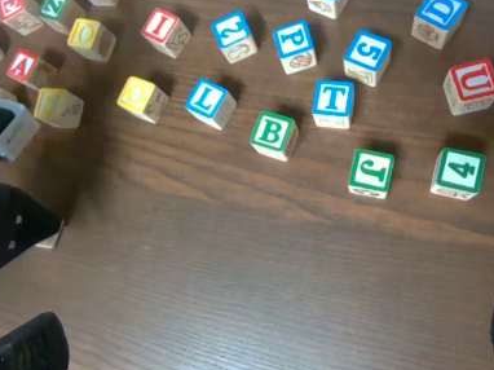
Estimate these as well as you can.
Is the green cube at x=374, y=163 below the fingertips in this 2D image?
No.

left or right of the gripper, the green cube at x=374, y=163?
Right, that's it.

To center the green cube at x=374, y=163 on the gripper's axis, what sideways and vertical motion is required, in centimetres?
It's 8.2 centimeters to the right and 4.9 centimeters down.

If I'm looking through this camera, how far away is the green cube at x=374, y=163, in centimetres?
Close to 32.0 centimeters.

